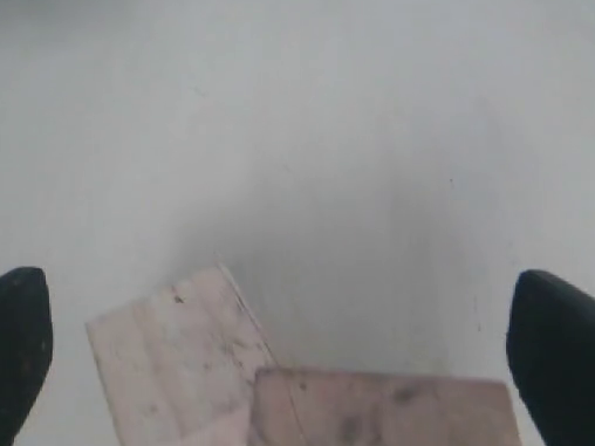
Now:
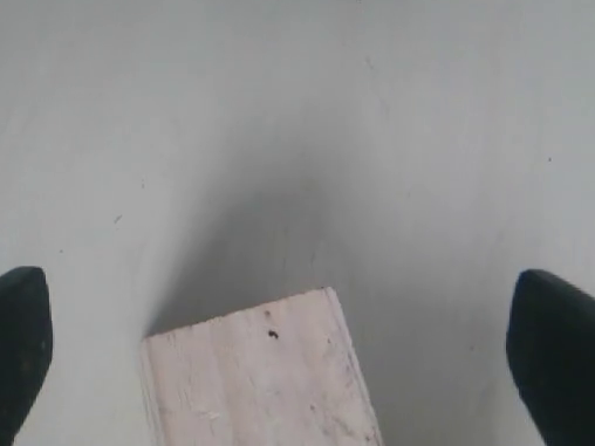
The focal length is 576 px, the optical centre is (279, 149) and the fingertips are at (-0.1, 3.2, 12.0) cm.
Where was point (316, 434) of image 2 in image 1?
[216, 352]
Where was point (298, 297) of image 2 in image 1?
[197, 275]
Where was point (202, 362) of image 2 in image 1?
[126, 328]
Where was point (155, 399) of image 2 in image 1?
[93, 358]
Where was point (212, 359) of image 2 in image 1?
[133, 325]
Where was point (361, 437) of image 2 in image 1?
[253, 346]
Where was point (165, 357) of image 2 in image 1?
[99, 331]
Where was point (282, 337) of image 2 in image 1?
[186, 301]
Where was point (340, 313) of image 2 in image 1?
[230, 276]
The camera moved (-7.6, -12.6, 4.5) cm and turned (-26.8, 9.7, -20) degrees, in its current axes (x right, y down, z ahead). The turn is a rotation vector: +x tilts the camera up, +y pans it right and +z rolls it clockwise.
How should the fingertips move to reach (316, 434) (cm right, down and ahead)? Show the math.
Match in image 1: (216, 352)
Lens distortion: small
With the camera's turn undone = (216, 352) rotated by (26.8, -9.7, 20) degrees = (100, 30)
Parallax in y = 30 - 434 = -404 px
Pixels from centre = 30 - 149 = -119 px
Depth = (focal length × move down - pixels from centre × move ahead) / parallax = (576 × (-12.6) - (-119) × 4.5) / (-404) = (-7257.6 - (-535.5)) / (-404) = -6722.1 / (-404) = 16.6 cm
Right of the camera = (x - centre x) × depth / focal length = (316 - 279) × 16.6 / 576 = 1.1 cm
Down from the camera = (y - centre y) × depth / focal length = (434 - 149) × 16.6 / 576 = 8.2 cm
Offset = (right, down, depth) - fingertips = (1.1, 8.2, 16.6) - (-0.1, 3.2, 12.0) = (1.2, 5.0, 4.6) cm
Between the fingers? no
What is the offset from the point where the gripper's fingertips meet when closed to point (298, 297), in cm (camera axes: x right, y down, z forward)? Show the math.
Match in image 1: (197, 275)
Lens distortion: small
With the camera's turn undone = (197, 275) rotated by (26.8, -9.7, 20) degrees = (99, -52)
Parallax in y = -52 - 297 = -349 px
Pixels from centre = -52 - 149 = -201 px
Depth = (focal length × move down - pixels from centre × move ahead) / parallax = (576 × (-12.6) - (-201) × 4.5) / (-349) = (-7257.6 - (-904.5)) / (-349) = -6353.1 / (-349) = 18.2 cm
Right of the camera = (x - centre x) × depth / focal length = (298 - 279) × 18.2 / 576 = 0.6 cm
Down from the camera = (y - centre y) × depth / focal length = (297 - 149) × 18.2 / 576 = 4.7 cm
Offset = (right, down, depth) - fingertips = (0.6, 4.7, 18.2) - (-0.1, 3.2, 12.0) = (0.7, 1.5, 6.2) cm
Between the fingers? no
